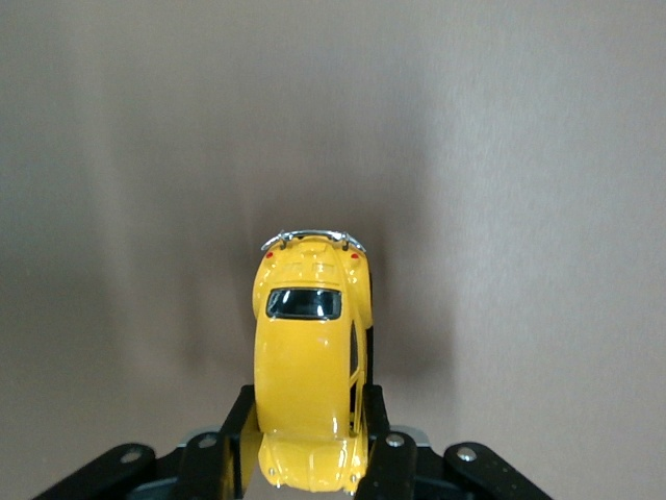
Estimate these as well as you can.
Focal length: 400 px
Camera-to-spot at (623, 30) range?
5 inches

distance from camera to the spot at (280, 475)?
6 inches

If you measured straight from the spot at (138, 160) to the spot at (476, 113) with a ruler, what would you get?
5 inches

